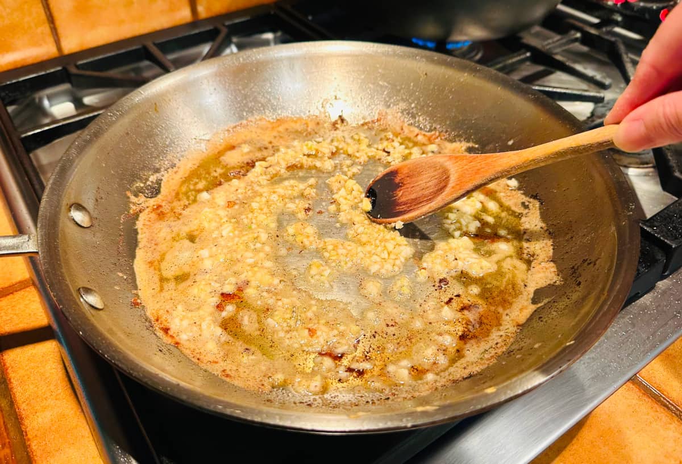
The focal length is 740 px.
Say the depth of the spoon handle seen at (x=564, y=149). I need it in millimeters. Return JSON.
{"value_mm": 332}
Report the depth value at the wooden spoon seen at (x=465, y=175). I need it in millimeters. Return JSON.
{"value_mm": 366}
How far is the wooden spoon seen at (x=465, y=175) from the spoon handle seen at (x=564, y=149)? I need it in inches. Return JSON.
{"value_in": 2.1}
